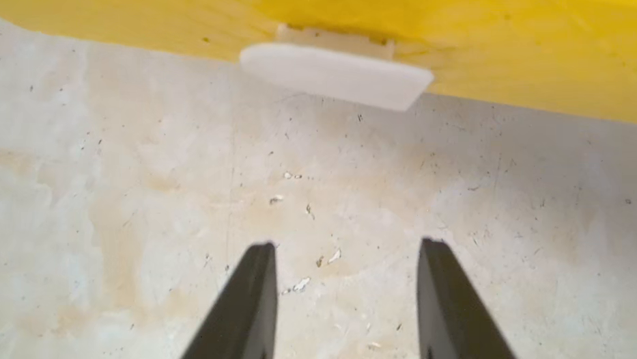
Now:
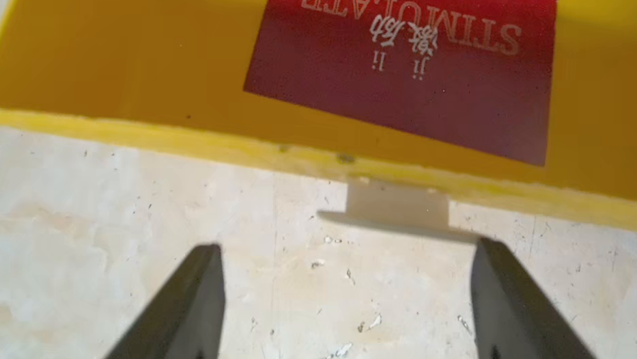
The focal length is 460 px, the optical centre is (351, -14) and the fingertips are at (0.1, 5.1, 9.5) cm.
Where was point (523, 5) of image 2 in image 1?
out of view
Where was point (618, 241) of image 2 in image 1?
[583, 176]
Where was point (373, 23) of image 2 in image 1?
out of view
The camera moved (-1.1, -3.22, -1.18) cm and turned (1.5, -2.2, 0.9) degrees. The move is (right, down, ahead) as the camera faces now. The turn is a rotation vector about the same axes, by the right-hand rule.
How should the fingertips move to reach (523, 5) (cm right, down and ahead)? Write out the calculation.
Match in image 1: out of view, so can't triangulate
Estimated depth ≈ 15.2 cm
Right of the camera = (x − centre x) × depth ÷ focal length = (523 − 351) × 15.2 ÷ 460 = 5.7 cm
Down from the camera = (y − centre y) × depth ÷ focal length = (5 − (-14)) × 15.2 ÷ 460 = 0.6 cm
From the fingertips = (right, down, depth) − fingertips = (5.7, 0.6, 15.2) − (0.1, 5.1, 9.5) = (5.6, -4.5, 5.7) cm
Would the fingertips close on that exact spot? no
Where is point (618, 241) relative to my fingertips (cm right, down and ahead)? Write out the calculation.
Match in image 1: (583, 176)
Lens distortion: small, but non-square pixels can throw off triangulation
Estimated depth ≈ 26.7 cm
Right of the camera ≈ 15.6 cm
Down from the camera ≈ 13.8 cm
From the fingertips = (right, down, depth) − fingertips = (15.6, 13.8, 26.7) − (0.1, 5.1, 9.5) = (15.5, 8.7, 17.2) cm
Would the fingertips close on that exact spot? no
